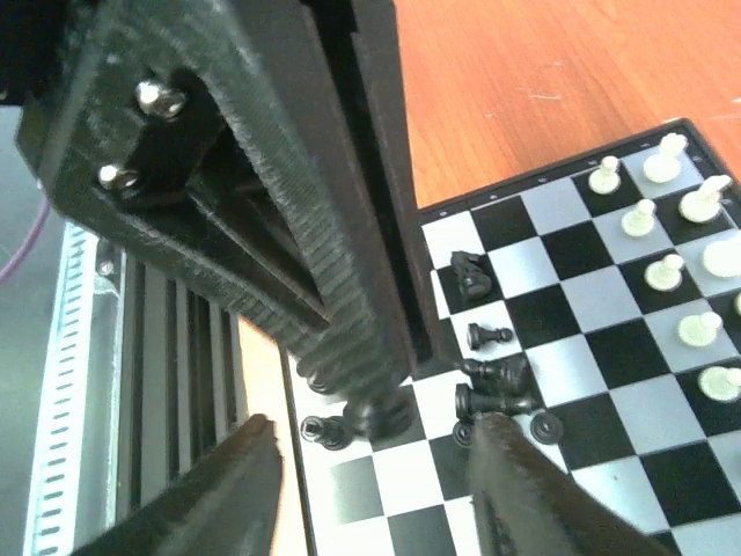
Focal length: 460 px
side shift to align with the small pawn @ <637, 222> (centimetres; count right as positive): 14.3
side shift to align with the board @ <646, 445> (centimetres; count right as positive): 12.9
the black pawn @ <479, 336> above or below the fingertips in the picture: above
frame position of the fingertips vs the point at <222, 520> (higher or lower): higher
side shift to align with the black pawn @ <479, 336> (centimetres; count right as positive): 5.5
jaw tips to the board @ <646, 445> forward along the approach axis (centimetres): 9.0
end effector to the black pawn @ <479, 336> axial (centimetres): 13.7
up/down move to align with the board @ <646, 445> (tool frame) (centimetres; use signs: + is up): -9.4
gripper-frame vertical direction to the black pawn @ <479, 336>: down
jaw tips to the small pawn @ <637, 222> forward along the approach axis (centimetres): 16.8
